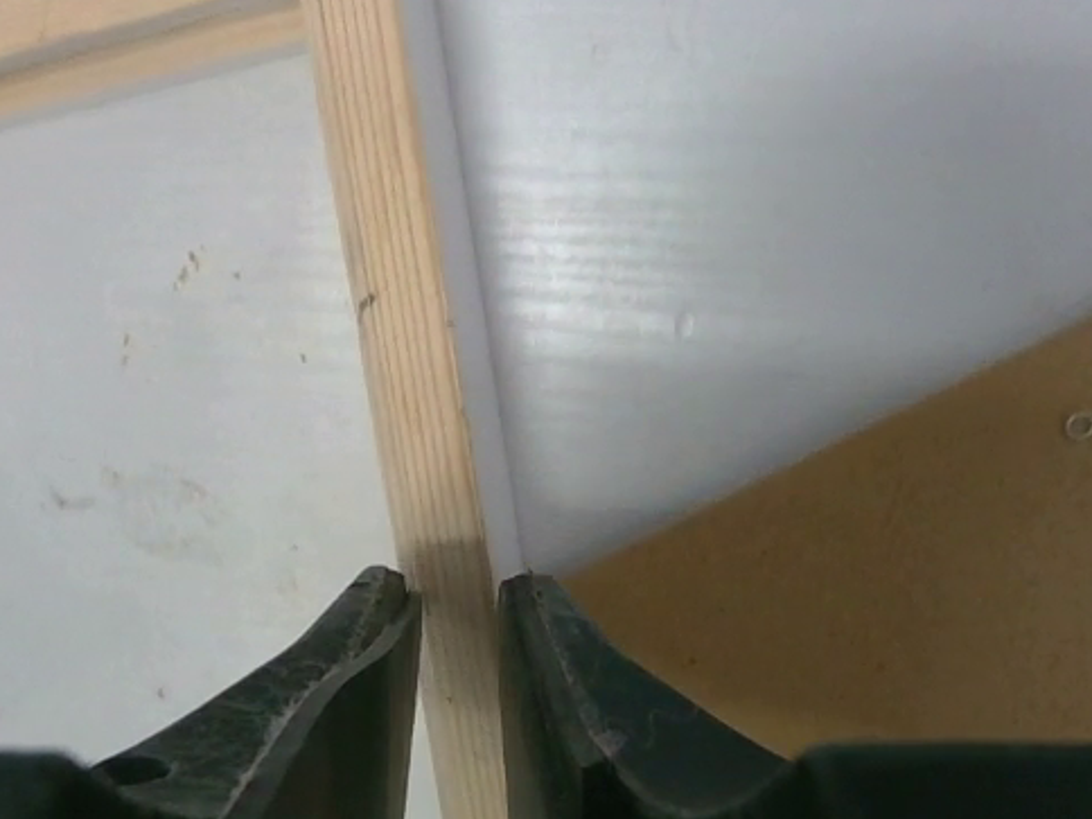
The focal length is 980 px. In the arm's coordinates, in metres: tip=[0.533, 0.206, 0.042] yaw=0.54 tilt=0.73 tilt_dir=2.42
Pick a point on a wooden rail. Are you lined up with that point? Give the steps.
Wooden rail: pixel (427, 429)
Spot straight below the gripper: (484, 557)
Gap right in the picture ≈ -0.009 m
Gap up in the picture ≈ 0.022 m
Picture right, in the arm's axes = (cos(yaw), sin(yaw)) = (cos(0.54), sin(0.54)) = (0.858, 0.514)
Picture up, in the arm's axes = (-sin(yaw), cos(yaw)) = (-0.514, 0.858)
Move = gap right × picture right + gap up × picture up = -0.009 × (0.858, 0.514) + 0.022 × (-0.514, 0.858) = (-0.019, 0.014) m
New position = tip + move = (0.533, 0.206) + (-0.019, 0.014) = (0.514, 0.220) m
Distance to move = √((-0.019)² + 0.014²) = 0.024 m
Lined up (within 0.02 m)? 0.024 ≥ 0.02, so no
